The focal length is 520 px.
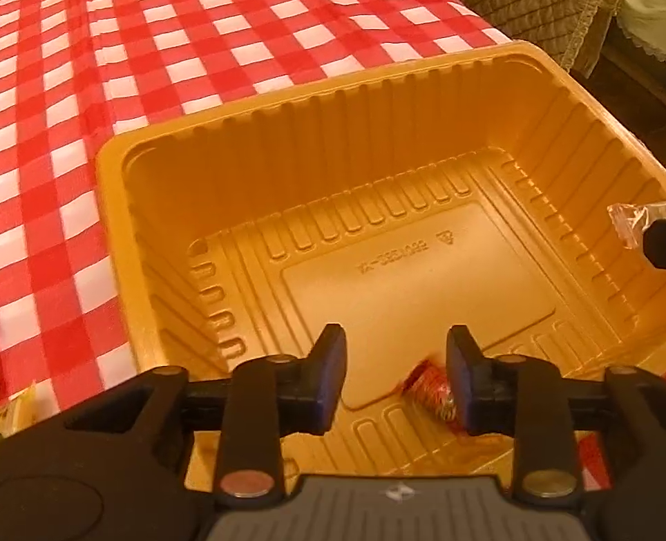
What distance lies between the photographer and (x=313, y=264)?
0.921 ft

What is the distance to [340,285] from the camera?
27.4 centimetres

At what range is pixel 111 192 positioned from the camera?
22.0 centimetres

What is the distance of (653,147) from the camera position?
1496 millimetres

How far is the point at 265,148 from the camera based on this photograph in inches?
10.58

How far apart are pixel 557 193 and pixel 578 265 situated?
50 mm

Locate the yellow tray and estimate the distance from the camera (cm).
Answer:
[309, 133], 27.4 cm

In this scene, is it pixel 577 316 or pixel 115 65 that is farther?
pixel 115 65

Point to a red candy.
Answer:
(431, 394)

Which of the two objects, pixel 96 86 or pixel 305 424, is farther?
pixel 96 86

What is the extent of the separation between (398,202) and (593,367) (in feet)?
0.485

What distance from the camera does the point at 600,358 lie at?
0.814 feet

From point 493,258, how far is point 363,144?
0.101 meters

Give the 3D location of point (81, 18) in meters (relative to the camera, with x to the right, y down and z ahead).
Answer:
(-0.254, -0.234, 0.417)

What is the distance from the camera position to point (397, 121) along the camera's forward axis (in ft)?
0.956

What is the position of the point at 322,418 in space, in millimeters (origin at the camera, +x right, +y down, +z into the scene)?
(-2, 29, 98)

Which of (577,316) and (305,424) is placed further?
(577,316)

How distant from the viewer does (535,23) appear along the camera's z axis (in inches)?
31.30

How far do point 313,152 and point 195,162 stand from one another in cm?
6.7
